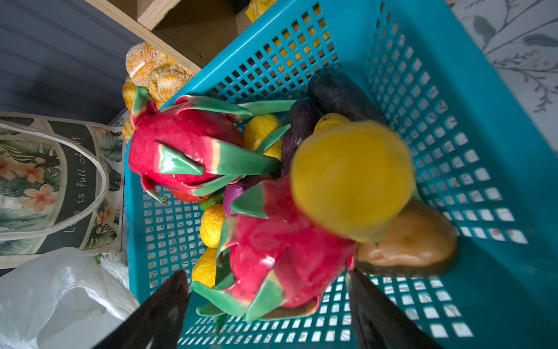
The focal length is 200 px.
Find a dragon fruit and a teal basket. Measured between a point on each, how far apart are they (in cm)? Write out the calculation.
Dragon fruit: at (287, 257), depth ~ 12.8 cm
Teal basket: at (400, 45), depth ~ 14.1 cm
Offset in the image plane ~ 16.1 cm
Depth offset = 14.1 - 12.8 = 1.3 cm
Total distance = sqrt(offset in the image plane**2 + depth offset**2) = sqrt(16.1**2 + 1.3**2) = 16.2 cm
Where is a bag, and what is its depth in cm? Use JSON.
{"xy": [68, 274], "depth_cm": 20.0}
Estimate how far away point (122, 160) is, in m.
0.496
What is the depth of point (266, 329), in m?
0.165
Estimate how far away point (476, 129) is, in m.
0.102
